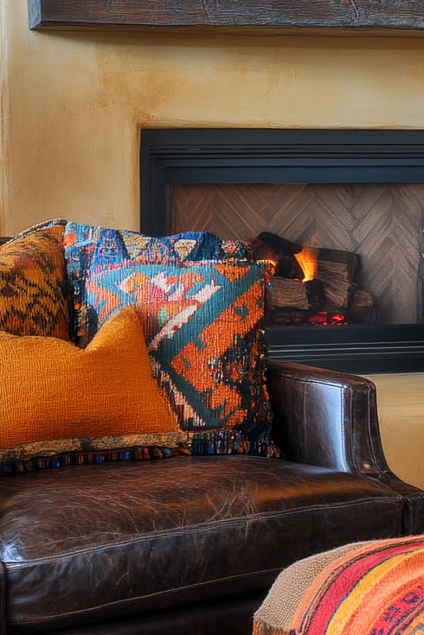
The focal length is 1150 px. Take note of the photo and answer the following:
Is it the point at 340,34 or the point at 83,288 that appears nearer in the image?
the point at 83,288

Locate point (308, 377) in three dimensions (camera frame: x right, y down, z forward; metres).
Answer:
(0.18, 0.11, 2.17)

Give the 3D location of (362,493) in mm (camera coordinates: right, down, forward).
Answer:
(248, 291, 1950)

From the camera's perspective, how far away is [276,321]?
3.58m

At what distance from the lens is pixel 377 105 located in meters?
3.42

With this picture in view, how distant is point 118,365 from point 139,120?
141cm

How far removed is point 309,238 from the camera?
3.62 meters

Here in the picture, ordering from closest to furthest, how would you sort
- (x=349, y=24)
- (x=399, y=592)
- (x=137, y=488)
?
(x=399, y=592), (x=137, y=488), (x=349, y=24)

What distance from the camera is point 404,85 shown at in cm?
343

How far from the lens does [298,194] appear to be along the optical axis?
358cm

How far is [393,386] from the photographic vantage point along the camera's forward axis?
10.9 ft

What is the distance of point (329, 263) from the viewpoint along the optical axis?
3.64 meters

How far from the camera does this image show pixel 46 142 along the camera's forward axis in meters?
3.18

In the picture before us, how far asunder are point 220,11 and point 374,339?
1140 millimetres

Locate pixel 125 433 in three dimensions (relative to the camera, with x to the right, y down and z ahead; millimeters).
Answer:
(-151, 199, 2008)

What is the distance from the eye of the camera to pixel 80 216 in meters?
3.22

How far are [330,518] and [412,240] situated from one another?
1.93m

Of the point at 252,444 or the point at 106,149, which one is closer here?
the point at 252,444

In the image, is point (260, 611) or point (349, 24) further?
point (349, 24)

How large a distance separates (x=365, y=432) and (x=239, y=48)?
1.57 metres

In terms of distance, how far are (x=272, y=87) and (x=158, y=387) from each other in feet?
4.98

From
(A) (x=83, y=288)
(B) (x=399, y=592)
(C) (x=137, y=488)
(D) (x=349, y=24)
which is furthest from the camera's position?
(D) (x=349, y=24)

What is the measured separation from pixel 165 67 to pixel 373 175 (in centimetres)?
75
